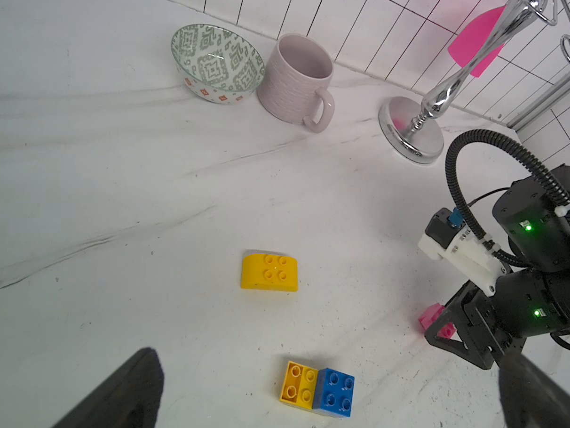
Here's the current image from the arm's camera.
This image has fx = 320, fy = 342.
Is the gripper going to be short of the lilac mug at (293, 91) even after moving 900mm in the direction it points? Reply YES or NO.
NO

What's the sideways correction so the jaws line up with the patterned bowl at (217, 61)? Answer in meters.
0.159m left or so.

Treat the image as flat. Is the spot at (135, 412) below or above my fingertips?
The spot at (135, 412) appears below the fingertips in the image.

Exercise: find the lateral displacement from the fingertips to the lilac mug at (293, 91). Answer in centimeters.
Approximately 5.4cm left.

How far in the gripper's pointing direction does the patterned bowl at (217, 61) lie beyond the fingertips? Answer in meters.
0.407m forward.

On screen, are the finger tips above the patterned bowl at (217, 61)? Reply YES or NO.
NO.

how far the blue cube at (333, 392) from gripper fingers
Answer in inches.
About 9.5in.

